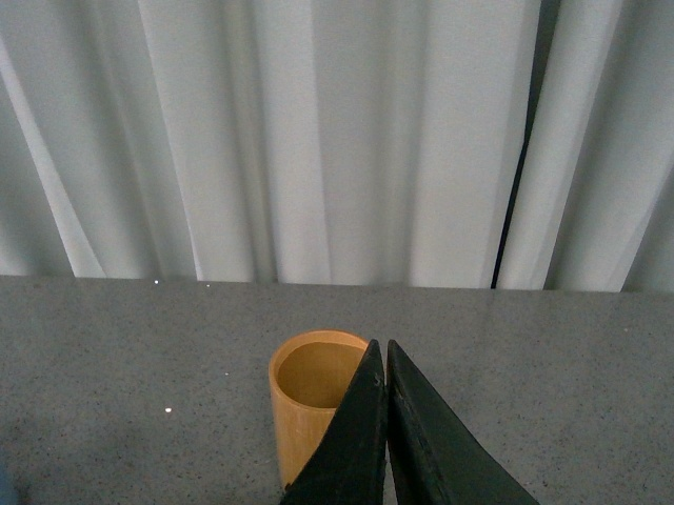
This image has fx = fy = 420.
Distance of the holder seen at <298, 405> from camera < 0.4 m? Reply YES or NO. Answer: YES
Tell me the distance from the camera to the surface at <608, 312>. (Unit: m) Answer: approximately 0.562 m
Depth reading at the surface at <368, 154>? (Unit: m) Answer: approximately 0.531 m
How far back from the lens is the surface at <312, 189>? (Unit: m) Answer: approximately 0.546 m
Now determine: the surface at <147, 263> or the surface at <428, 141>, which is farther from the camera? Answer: the surface at <147, 263>
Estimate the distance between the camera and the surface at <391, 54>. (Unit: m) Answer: approximately 0.485 m
